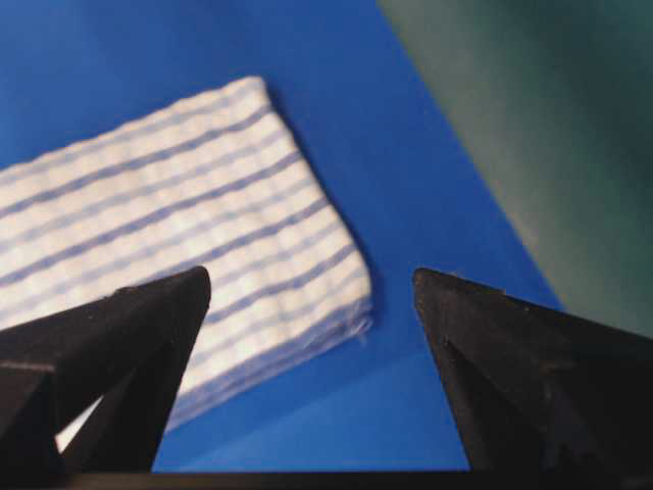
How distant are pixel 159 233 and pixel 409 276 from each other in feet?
0.380

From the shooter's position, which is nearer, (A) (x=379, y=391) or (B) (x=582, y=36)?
(A) (x=379, y=391)

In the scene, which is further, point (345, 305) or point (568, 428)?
point (345, 305)

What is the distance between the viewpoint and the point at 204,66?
0.341 m

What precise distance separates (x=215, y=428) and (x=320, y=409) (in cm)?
4.4

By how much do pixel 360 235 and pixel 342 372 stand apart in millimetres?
67

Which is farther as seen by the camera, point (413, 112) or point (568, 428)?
point (413, 112)

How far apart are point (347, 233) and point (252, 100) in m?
0.083

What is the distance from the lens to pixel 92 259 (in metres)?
0.288

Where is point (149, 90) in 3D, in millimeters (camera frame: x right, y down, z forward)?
(-86, -82, 330)

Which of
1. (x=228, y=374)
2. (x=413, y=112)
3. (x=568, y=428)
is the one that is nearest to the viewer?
(x=568, y=428)

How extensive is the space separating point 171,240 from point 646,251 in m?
0.231

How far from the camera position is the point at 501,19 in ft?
1.232

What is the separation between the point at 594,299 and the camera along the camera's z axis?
31.7 cm

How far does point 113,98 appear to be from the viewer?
0.325 meters

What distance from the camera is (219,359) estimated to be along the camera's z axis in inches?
10.98

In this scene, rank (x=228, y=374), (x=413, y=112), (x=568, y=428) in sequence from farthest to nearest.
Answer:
(x=413, y=112), (x=228, y=374), (x=568, y=428)

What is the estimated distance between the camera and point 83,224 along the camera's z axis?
294mm

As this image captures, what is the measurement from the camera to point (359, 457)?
10.75 inches

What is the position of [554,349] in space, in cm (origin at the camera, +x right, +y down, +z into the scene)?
(3.2, 1.3, 9.2)

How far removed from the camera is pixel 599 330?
10.0 cm

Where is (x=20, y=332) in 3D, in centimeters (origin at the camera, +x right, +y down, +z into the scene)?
(-4.4, 1.1, 9.6)

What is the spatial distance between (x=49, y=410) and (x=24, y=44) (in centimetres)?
30.1
